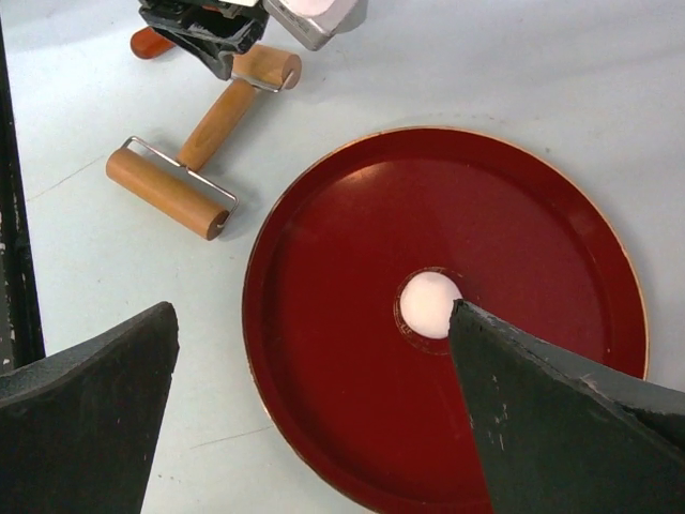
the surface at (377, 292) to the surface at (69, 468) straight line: 30.0 centimetres
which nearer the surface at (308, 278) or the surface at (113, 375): the surface at (113, 375)
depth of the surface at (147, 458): 11.8 centimetres
